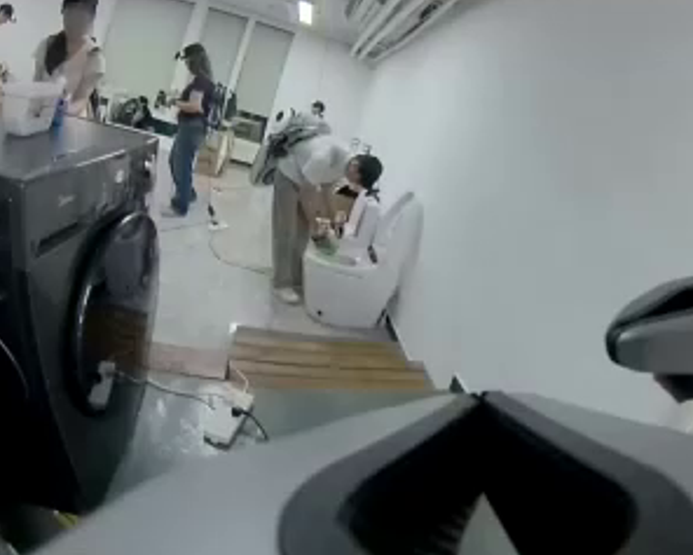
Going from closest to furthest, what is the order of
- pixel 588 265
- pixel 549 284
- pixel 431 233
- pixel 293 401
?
pixel 588 265 < pixel 549 284 < pixel 293 401 < pixel 431 233

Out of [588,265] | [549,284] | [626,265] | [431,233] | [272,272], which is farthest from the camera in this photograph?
[272,272]

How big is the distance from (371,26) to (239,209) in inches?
101.25

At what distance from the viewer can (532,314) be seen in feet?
4.043

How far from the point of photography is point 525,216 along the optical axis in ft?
4.289

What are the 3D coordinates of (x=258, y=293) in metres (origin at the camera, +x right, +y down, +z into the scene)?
(-0.614, 0.118, 2.580)

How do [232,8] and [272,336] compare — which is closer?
[272,336]

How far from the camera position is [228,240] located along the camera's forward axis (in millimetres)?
3259

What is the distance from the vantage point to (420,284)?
2234 mm

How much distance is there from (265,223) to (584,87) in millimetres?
3310

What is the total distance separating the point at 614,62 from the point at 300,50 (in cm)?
438.4

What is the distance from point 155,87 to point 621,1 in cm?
546.8

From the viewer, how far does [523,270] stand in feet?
4.256

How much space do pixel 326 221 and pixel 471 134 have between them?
1136 mm

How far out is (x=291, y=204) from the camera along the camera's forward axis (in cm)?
238.2

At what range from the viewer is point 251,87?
4539 millimetres

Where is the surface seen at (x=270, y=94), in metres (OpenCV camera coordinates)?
(-1.155, -2.424, 4.585)

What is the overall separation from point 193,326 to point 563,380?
6.230ft

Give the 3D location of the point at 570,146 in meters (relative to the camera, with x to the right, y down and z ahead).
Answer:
(0.816, -0.490, 1.066)

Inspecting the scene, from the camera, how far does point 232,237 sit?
10.920ft

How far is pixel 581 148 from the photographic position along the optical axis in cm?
101.0

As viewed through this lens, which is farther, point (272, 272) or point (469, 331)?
point (272, 272)

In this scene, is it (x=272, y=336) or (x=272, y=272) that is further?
(x=272, y=272)
